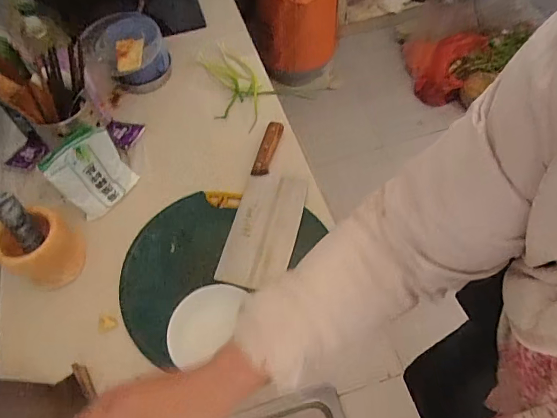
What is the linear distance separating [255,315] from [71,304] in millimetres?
423

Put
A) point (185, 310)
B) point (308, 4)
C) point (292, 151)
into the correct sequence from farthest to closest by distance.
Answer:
point (308, 4)
point (292, 151)
point (185, 310)

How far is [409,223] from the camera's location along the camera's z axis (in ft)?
1.145

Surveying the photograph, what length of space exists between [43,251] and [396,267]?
497mm

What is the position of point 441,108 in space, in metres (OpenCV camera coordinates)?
(0.642, -0.397, 1.704)

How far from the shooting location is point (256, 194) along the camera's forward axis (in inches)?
27.98

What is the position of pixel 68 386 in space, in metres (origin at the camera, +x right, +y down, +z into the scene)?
(-0.284, 0.239, 0.566)

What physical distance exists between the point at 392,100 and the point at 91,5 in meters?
1.188

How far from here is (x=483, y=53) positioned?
1700 mm

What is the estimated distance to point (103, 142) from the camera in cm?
67.6

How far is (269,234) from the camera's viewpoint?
2.211ft

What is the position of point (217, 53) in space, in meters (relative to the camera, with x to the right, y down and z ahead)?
(-0.128, -0.328, 0.896)

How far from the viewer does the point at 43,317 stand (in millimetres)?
621

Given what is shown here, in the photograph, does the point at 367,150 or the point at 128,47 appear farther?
the point at 367,150

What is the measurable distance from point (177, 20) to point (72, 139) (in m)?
0.825

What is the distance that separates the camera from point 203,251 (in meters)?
0.689

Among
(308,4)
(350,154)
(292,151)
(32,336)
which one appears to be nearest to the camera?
(32,336)

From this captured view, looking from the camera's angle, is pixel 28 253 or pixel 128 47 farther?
pixel 128 47

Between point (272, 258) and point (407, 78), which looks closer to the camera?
point (272, 258)

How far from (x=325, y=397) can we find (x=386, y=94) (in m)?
1.453

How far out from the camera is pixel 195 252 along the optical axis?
687mm

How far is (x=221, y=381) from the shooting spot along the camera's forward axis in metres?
0.350

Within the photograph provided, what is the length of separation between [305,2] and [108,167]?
3.354 ft
